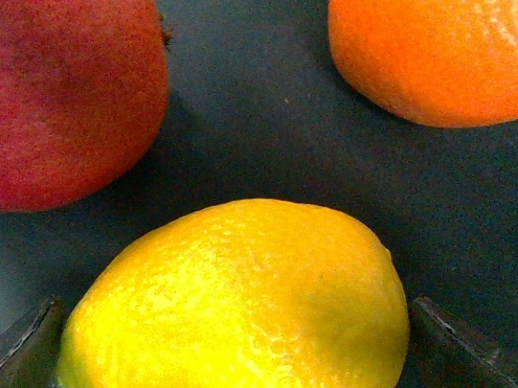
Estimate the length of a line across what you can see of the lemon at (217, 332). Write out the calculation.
Real span ≈ 7.7 cm
Opposite edges: (63, 332), (408, 332)
Span in the image = 408 - 63 = 345 px
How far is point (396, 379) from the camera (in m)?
0.09
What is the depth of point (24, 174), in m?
0.09
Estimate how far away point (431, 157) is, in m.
0.16
